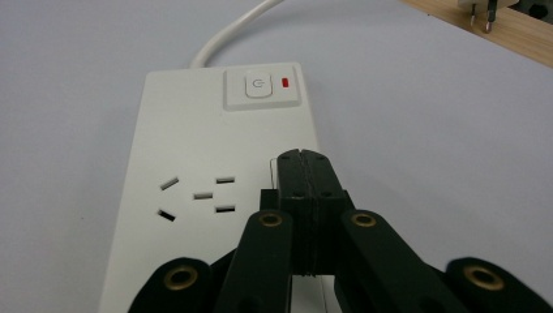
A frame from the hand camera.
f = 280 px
measured depth of the socket at (x=197, y=196):
0.12 m
the power switch at (x=258, y=88) distance from viewpoint:
0.14 m
depth to the surface at (x=77, y=106):
0.17 m
depth to the surface at (x=34, y=277):
0.12 m
camera range to the surface at (x=88, y=260):
0.12 m
